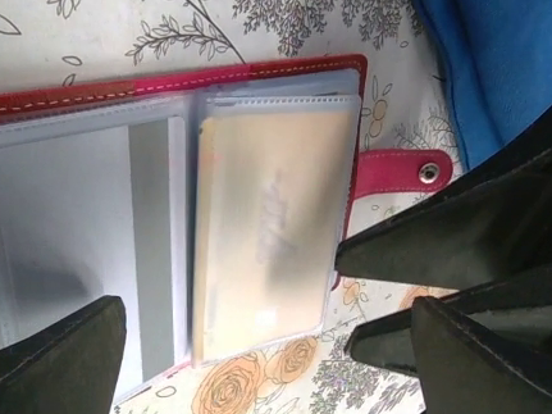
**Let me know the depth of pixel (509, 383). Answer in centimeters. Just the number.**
8.6

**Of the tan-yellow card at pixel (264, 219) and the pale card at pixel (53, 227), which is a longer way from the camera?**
tan-yellow card

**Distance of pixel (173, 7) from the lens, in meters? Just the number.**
0.151

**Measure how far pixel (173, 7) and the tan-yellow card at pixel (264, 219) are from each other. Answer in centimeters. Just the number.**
7.2

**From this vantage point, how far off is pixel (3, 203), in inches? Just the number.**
5.0

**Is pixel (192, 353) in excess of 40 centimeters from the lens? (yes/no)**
no

